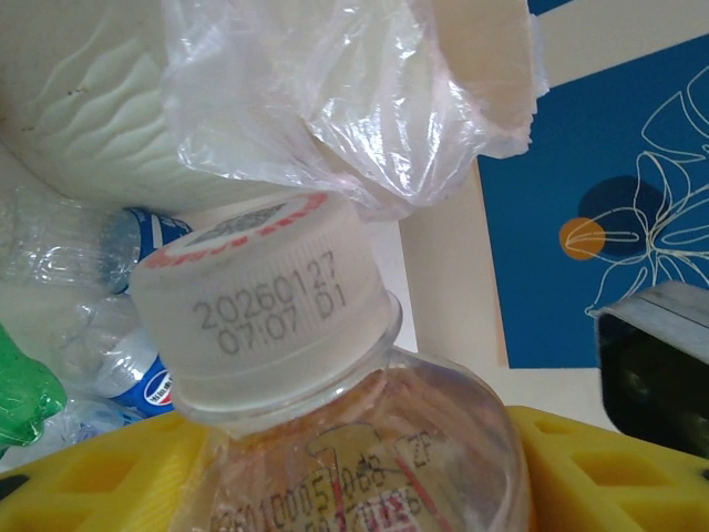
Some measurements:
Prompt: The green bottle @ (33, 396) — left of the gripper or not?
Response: Yes.

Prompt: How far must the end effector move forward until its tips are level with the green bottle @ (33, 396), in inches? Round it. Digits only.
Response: 5

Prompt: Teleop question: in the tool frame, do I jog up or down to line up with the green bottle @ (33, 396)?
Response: down

